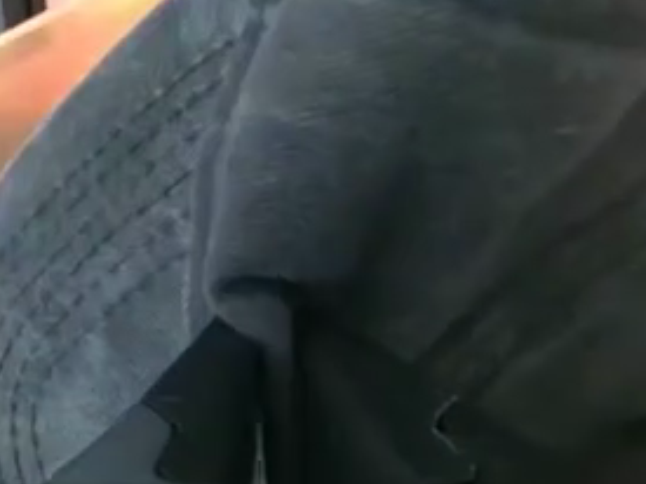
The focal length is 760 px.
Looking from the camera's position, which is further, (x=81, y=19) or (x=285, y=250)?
(x=81, y=19)

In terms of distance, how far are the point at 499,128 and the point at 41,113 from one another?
90 mm

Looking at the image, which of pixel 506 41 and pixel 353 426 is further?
pixel 506 41

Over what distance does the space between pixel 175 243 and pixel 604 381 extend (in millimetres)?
65

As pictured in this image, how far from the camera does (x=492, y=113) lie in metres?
0.103

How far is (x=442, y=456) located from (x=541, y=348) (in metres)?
0.052

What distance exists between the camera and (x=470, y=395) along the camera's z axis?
11.1cm

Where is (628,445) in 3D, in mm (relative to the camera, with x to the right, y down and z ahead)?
(43, 29, 118)

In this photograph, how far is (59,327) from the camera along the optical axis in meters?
0.118

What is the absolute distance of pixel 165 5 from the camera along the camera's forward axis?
0.356 feet

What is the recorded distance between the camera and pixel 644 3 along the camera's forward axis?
10.3 cm

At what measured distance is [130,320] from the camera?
0.117m

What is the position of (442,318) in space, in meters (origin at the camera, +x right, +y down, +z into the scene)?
(0.016, 0.010, 0.108)

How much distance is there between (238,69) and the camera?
0.346ft

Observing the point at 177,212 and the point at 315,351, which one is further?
the point at 177,212

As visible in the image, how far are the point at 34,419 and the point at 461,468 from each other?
84 millimetres

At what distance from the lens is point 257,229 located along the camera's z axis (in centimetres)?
10.1

